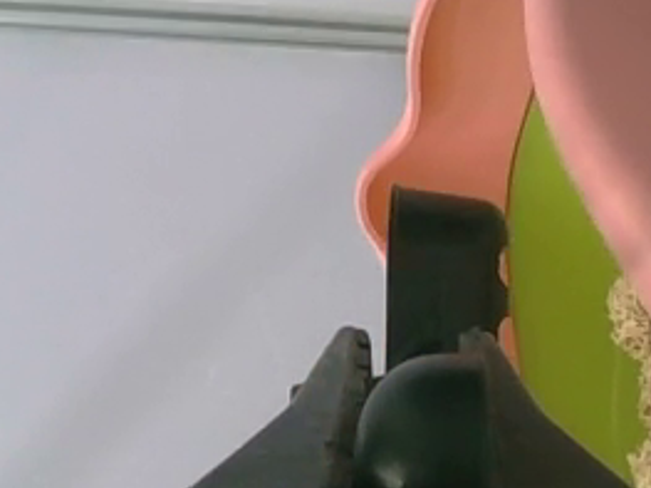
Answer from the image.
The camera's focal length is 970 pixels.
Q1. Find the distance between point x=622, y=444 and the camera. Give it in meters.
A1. 0.427m

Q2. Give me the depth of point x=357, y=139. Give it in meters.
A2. 0.953m

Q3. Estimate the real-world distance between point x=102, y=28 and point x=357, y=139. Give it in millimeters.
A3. 265mm

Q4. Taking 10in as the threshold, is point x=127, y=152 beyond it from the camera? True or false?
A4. true

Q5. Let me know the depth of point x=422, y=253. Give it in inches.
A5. 7.9in

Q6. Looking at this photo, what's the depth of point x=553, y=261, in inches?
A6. 18.3in

